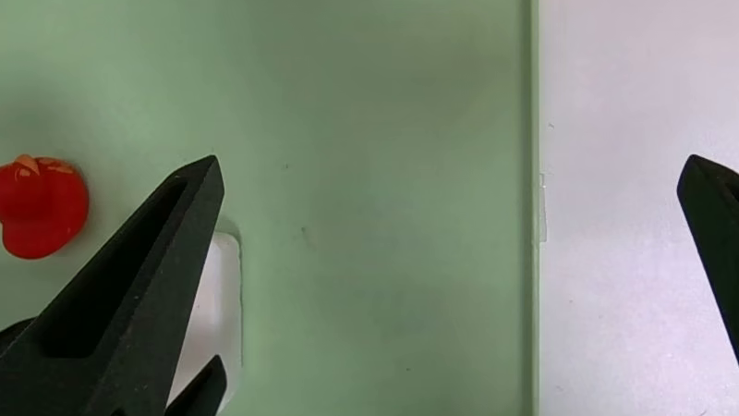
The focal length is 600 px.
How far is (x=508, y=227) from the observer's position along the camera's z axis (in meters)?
0.27

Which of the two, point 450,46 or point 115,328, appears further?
point 450,46

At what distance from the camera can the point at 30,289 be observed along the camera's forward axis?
0.33 m

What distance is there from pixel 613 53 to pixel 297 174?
0.507 feet

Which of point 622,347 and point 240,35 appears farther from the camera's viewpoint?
point 240,35

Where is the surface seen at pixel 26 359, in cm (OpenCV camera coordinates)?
(-4.4, 1.9, 7.9)

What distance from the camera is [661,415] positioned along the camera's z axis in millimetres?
262

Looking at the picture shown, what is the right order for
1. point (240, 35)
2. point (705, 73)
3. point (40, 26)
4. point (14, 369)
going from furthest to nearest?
1. point (40, 26)
2. point (240, 35)
3. point (705, 73)
4. point (14, 369)

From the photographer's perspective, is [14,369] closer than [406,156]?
Yes

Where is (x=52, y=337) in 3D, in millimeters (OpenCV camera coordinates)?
(-43, 18, 83)

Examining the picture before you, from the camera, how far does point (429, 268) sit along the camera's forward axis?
0.920 feet

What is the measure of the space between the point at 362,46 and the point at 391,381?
15.9 centimetres

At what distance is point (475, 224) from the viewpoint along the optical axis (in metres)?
0.28

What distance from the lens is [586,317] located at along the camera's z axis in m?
0.27

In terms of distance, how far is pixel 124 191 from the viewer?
31.3 centimetres

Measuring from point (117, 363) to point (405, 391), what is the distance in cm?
22.2

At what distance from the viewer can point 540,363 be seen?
0.27 metres

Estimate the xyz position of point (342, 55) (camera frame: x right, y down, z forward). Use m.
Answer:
(-0.013, -0.072, 0.285)

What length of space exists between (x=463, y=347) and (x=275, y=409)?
0.325 feet

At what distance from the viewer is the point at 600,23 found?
0.853 ft

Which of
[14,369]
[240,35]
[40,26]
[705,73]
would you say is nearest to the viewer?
[14,369]

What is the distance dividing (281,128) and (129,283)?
20.4cm

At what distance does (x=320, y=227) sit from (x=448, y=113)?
0.267ft
